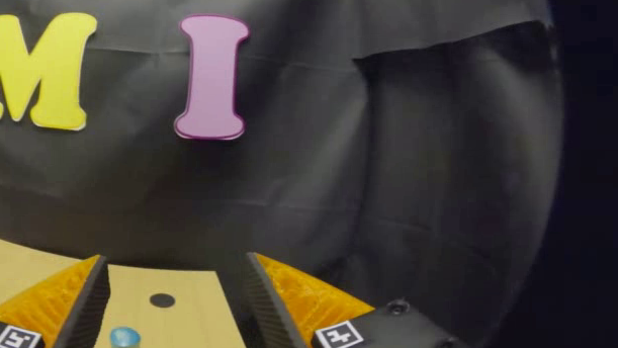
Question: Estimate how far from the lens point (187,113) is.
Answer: 74.0 cm

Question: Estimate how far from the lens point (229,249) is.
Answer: 85.5 cm

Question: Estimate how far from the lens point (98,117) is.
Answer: 66.2 cm

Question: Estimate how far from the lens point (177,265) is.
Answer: 80.9 cm

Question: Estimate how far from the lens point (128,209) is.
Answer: 73.3 cm

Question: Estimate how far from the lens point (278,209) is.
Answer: 89.1 cm

